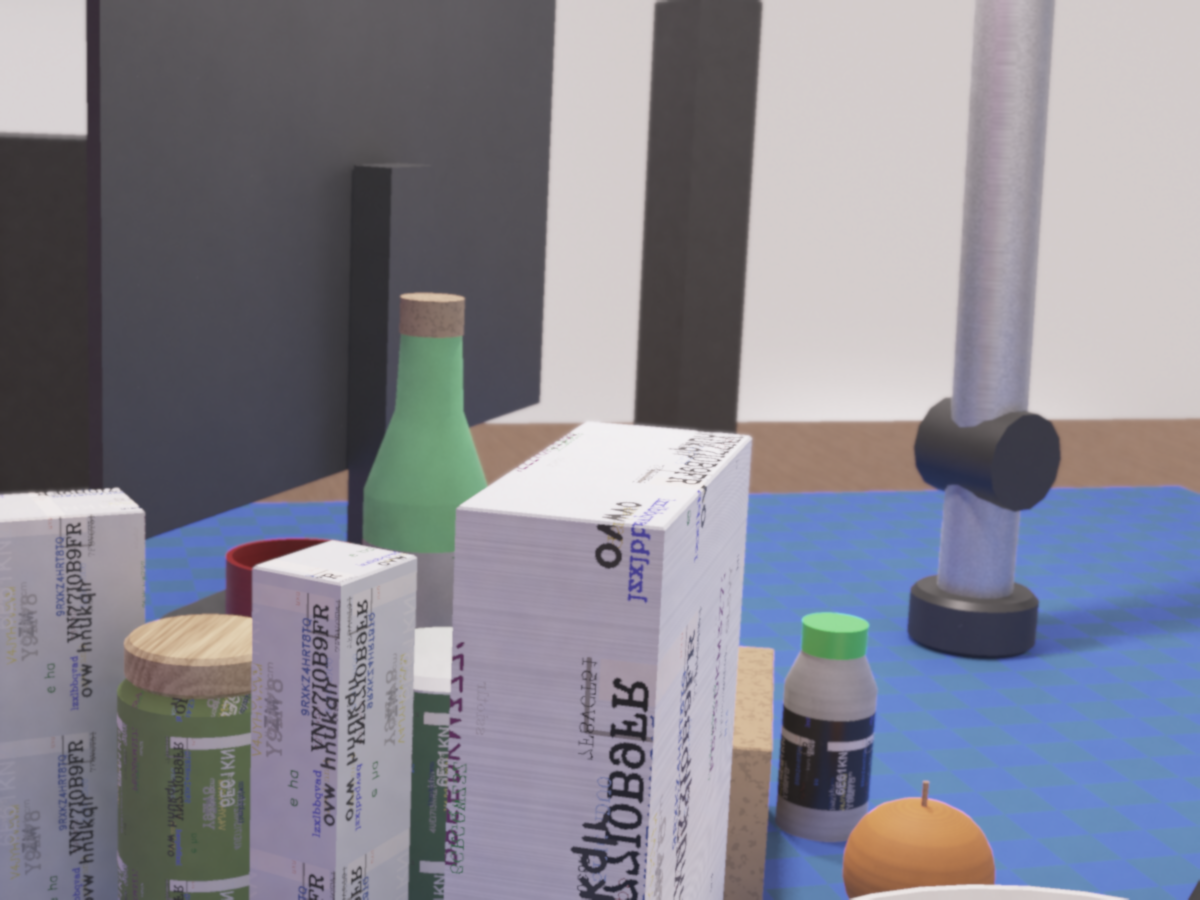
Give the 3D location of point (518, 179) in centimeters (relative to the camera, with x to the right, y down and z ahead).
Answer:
(-5.7, -19.0, 129.3)

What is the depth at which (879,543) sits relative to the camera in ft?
4.604

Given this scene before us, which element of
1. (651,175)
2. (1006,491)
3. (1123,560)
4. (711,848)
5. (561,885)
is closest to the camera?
(561,885)

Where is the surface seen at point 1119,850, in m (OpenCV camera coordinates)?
(0.238, 0.183, 0.843)

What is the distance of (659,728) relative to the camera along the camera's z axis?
0.516 meters

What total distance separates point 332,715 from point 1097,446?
5.094m

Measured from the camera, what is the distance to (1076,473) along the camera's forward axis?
5019 millimetres

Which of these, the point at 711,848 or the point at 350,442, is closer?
the point at 711,848

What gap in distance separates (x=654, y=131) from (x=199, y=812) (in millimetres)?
3133

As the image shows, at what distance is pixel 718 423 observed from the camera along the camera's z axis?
3589mm

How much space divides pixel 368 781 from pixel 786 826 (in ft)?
0.976

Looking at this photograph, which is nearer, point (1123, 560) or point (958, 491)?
point (958, 491)

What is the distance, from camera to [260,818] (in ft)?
1.984

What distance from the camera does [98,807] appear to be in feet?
2.358

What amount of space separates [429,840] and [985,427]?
0.523m

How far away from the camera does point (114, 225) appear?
2.869 ft

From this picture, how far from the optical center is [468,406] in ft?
4.135
